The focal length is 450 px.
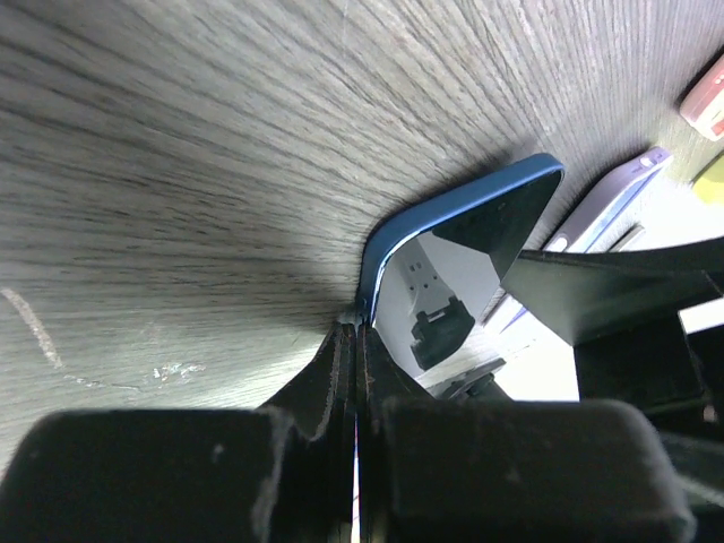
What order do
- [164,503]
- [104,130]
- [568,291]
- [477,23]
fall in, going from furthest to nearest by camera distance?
[568,291] → [477,23] → [104,130] → [164,503]

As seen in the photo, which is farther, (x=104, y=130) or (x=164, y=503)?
(x=104, y=130)

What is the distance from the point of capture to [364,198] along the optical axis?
0.330 feet

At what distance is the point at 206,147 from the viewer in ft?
0.210

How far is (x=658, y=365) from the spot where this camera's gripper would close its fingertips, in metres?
0.141

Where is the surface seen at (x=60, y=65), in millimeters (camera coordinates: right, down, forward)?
(-31, -22, 45)

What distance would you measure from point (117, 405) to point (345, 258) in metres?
0.063

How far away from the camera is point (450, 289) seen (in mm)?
157

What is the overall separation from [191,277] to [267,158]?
2.7 cm

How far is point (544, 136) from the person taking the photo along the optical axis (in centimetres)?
13.9

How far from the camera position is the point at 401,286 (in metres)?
0.131

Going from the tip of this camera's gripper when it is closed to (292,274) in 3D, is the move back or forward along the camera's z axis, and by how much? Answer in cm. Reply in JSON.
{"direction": "back", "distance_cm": 4.4}

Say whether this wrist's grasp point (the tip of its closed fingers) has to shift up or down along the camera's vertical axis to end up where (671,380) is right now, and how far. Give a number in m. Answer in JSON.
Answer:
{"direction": "down", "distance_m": 0.027}

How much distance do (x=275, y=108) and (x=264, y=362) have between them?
8.5 cm

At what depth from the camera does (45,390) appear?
81 millimetres

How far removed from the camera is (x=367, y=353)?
0.108m

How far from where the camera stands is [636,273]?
182 mm

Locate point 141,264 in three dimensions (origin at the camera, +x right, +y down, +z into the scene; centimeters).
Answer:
(-3.6, -0.2, 7.3)

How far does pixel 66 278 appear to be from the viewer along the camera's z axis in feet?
0.214

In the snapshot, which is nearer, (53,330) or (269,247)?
(53,330)

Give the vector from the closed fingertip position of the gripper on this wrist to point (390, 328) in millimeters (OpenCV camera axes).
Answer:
(13, 0, 2)

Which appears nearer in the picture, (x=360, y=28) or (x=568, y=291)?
(x=360, y=28)

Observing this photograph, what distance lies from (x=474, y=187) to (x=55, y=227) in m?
0.097

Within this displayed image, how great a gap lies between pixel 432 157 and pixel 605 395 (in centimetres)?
15.8

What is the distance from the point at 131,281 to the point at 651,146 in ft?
0.896

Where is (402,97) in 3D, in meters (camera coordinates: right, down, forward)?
(0.007, -0.033, 0.083)

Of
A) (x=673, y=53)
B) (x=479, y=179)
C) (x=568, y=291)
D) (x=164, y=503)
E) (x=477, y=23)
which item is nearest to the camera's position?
(x=164, y=503)
